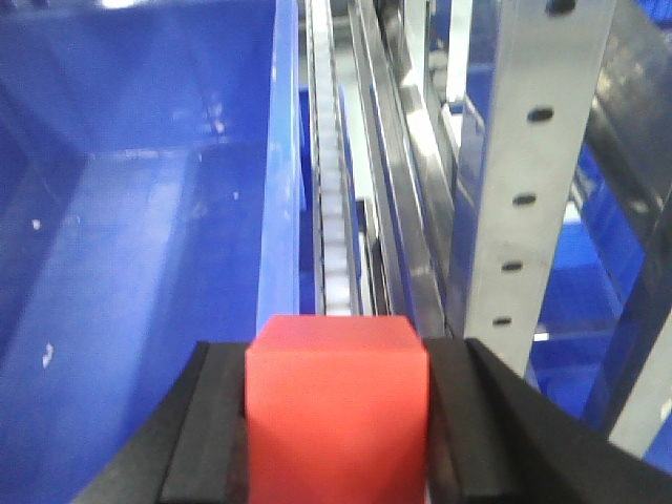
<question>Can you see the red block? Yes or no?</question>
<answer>yes</answer>
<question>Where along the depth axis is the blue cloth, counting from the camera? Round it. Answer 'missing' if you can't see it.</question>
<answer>missing</answer>
